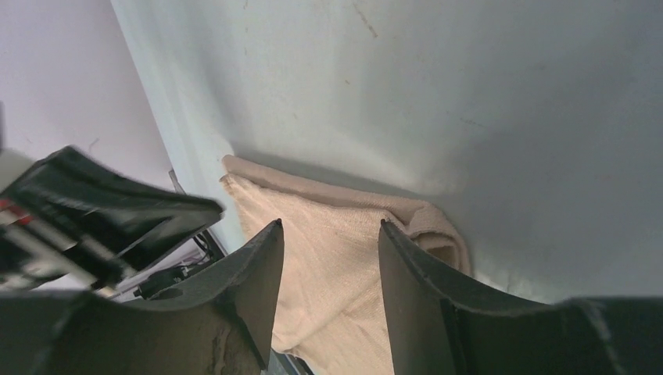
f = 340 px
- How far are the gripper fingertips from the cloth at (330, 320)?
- approx. 12.9 centimetres
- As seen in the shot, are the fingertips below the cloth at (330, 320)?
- no
